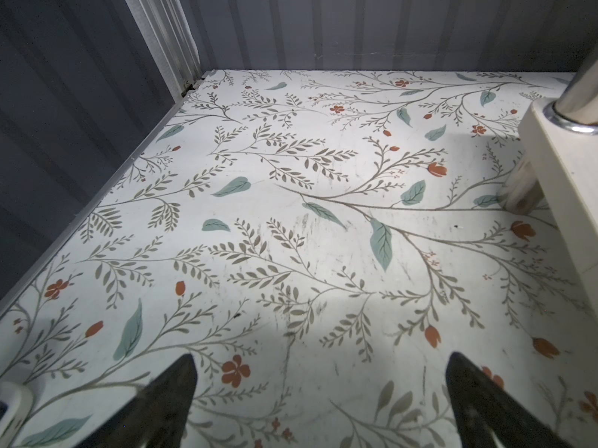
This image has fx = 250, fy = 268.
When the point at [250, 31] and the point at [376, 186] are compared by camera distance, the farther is the point at [250, 31].
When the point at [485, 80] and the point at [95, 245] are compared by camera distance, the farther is the point at [485, 80].
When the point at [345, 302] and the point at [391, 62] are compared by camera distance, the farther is the point at [391, 62].
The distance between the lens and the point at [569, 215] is 0.10 m.
